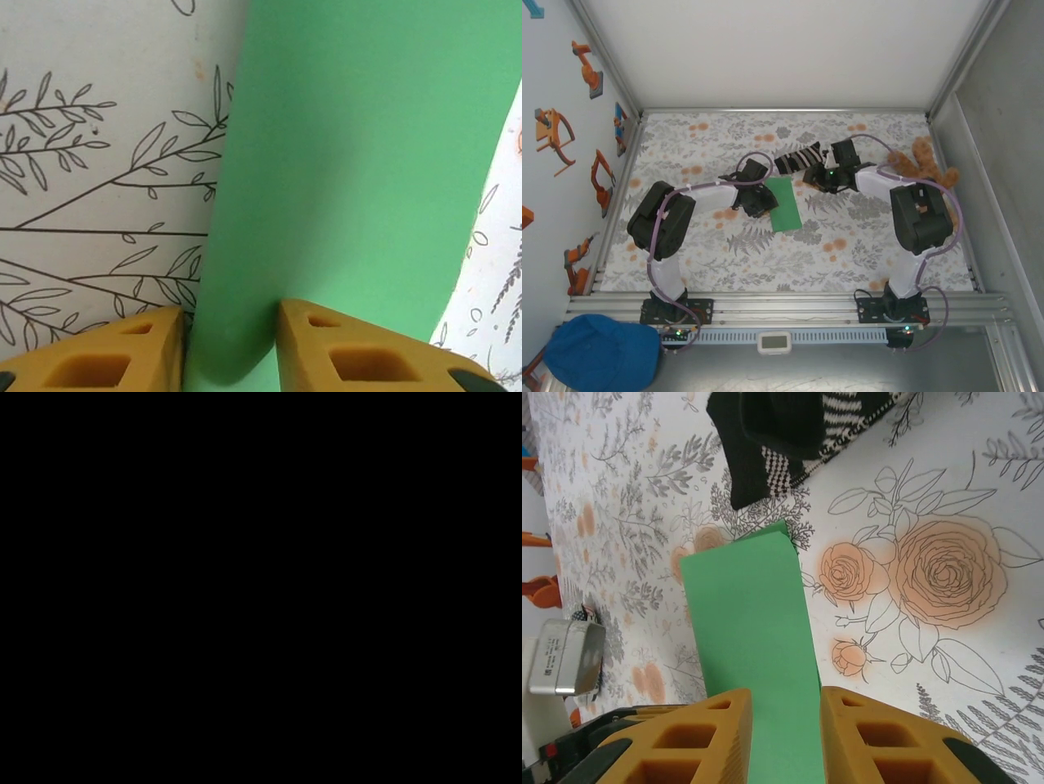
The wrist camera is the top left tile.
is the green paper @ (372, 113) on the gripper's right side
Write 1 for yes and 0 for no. 1
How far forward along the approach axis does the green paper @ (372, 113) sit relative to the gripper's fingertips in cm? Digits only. 1.6
